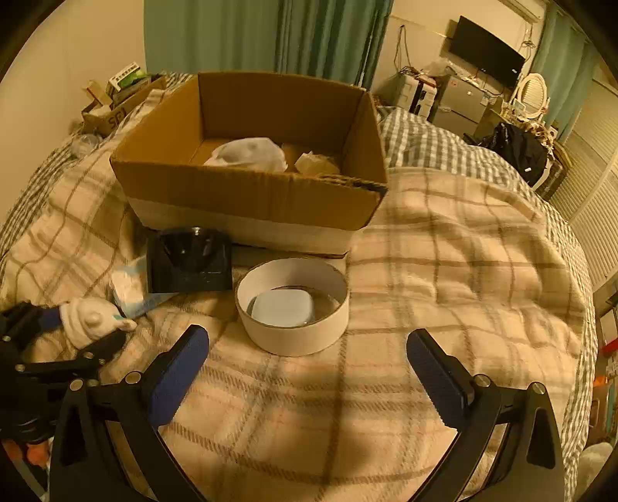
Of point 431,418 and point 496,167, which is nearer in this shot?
point 431,418

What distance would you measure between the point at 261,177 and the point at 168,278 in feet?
0.34

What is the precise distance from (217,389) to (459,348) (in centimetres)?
16.2

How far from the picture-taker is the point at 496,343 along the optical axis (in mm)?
131

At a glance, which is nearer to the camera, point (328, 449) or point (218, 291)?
point (328, 449)

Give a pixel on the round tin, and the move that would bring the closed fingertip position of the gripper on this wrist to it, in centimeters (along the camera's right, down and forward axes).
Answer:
(293, 305), offset (-1.3, -0.2, 4.6)

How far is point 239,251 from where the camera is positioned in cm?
21.7

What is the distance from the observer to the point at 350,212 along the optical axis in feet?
0.54

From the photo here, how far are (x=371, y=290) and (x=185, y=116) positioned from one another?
28.8 centimetres

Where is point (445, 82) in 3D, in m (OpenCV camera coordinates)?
(1.061, -1.372, 1.234)

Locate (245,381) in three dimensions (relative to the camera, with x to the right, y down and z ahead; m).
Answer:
(-0.039, 0.075, 0.129)

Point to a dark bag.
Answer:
(517, 147)

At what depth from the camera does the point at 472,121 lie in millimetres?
1360

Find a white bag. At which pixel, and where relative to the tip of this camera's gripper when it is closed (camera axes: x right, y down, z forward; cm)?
[247, 154], offset (-6.1, -13.8, 8.1)

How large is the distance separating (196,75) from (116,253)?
0.762ft

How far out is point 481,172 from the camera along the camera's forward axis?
294mm

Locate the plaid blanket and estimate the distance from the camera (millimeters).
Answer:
(443,250), 218 millimeters

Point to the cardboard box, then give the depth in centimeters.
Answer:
(251, 193), 15.1 centimeters

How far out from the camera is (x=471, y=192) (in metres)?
0.25

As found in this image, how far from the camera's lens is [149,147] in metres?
0.17

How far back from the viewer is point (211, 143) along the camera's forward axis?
29.1 cm
